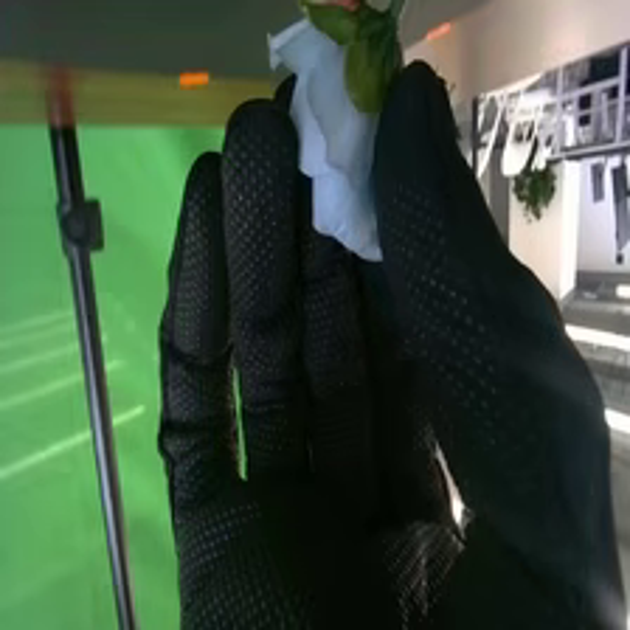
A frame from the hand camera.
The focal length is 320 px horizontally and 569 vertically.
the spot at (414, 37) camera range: 25.1cm.
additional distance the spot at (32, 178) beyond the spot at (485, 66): 53.0cm.
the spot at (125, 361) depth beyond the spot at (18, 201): 16.6cm.
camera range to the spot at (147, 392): 107.6cm.
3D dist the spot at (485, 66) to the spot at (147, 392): 110.1cm.
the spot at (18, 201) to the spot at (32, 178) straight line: 4.7cm.
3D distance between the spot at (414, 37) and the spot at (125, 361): 106.3cm.
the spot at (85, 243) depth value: 32.2cm.
